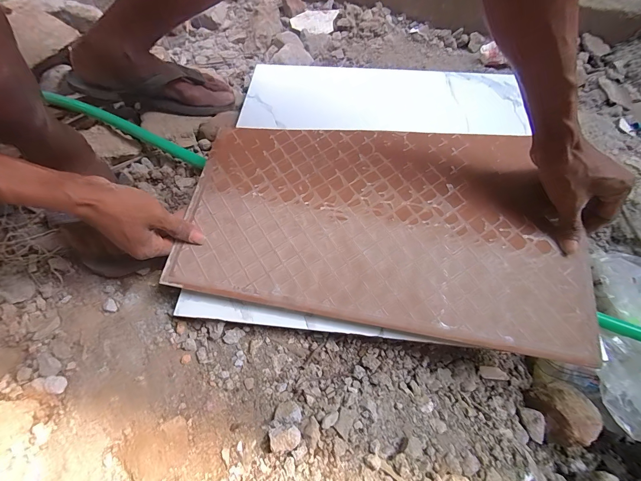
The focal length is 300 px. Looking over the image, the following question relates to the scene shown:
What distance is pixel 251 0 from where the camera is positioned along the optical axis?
78.6cm

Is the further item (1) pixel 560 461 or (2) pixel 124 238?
(1) pixel 560 461

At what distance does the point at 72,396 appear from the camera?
1.107ft

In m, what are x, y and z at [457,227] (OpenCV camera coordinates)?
(0.169, -0.016, 0.369)

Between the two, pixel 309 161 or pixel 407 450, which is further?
pixel 309 161

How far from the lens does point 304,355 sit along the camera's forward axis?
14.37 inches

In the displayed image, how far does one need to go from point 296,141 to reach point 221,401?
0.34 metres

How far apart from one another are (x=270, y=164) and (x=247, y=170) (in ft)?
0.11

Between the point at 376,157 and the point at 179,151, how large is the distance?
0.32 m

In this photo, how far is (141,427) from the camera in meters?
0.31

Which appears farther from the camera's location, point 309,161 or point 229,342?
point 309,161

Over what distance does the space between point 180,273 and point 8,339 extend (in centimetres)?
22.1

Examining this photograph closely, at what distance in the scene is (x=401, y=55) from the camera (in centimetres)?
69.1

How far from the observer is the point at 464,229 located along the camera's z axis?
36.8cm

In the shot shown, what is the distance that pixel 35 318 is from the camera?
0.38 metres

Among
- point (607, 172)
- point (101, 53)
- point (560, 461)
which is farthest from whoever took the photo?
point (101, 53)

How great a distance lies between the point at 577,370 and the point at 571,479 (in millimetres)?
131

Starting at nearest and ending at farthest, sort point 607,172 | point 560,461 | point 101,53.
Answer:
1. point 607,172
2. point 560,461
3. point 101,53

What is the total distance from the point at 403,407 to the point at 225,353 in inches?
8.82

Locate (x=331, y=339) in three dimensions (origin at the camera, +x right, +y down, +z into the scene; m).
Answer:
(0.013, 0.123, 0.374)

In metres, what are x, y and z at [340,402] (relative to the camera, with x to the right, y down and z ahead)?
(0.023, 0.184, 0.341)

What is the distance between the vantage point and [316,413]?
333mm

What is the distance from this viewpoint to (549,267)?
0.34 m
